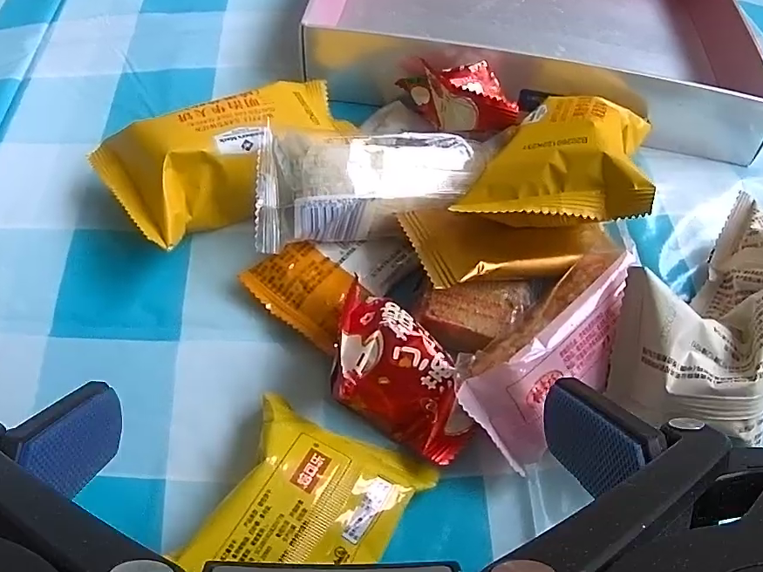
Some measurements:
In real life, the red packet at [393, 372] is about 5.7 cm long.
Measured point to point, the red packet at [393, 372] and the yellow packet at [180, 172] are 11.4 cm apart.
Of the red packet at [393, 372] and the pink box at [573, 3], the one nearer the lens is the red packet.
